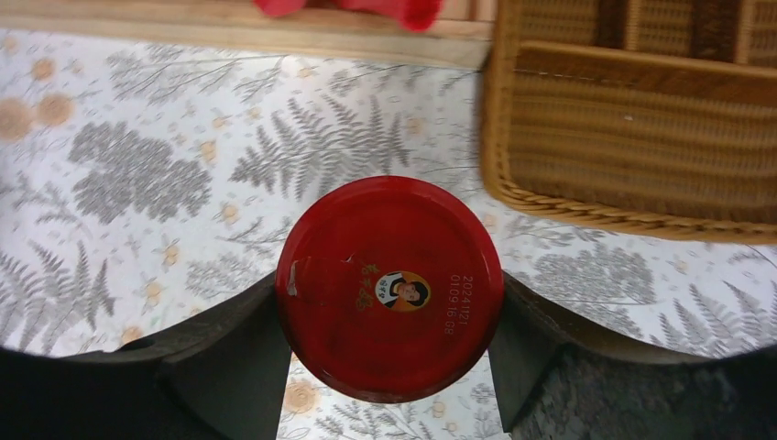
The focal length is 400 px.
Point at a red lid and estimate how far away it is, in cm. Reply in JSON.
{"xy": [389, 289], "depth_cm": 11.1}
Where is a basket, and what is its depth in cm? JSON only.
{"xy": [629, 146], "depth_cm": 34.4}
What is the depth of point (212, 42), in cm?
34.0
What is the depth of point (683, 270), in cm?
34.6
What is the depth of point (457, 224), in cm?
11.0
